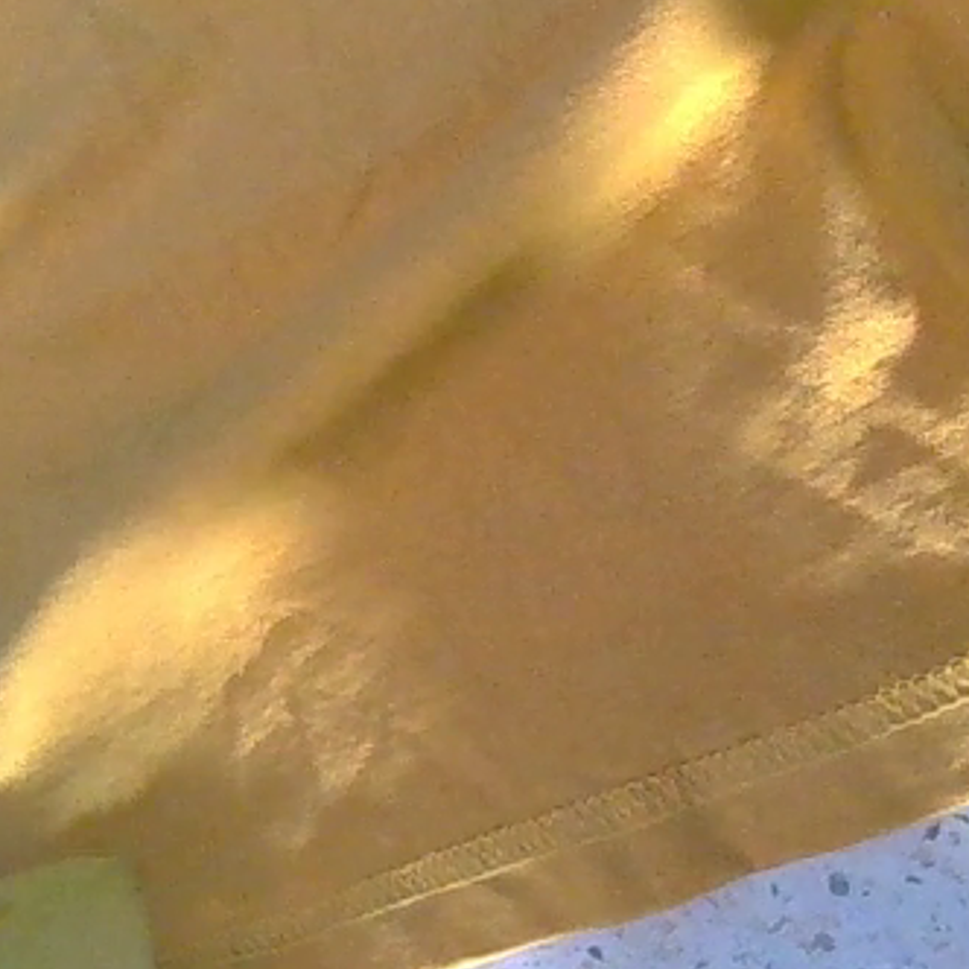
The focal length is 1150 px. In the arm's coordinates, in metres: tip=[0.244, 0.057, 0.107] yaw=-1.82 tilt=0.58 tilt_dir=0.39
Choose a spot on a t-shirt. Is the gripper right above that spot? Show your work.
T-shirt: at (465, 369)
Where the gripper would land: (843, 702)
Gap right in the image ≈ -0.067 m
Gap up in the image ≈ 0.057 m
Image right, in the arm's axes = (cos(yaw), sin(yaw)) = (cos(-1.82), sin(-1.82)) = (-0.247, -0.969)
Image up, in the arm's axes = (-sin(yaw), cos(yaw)) = (0.969, -0.247)
Move = gap right · image right + gap up · image up = -0.067 · (-0.247, -0.969) + 0.057 · (0.969, -0.247) = (0.072, 0.051) m
New position = tip + move = (0.244, 0.057) + (0.072, 0.051) = (0.316, 0.108) m
Length of the move = √(0.072² + 0.051²) = 0.088 m
Lined up (within 0.02 m)? 0.088 ≥ 0.02, so no
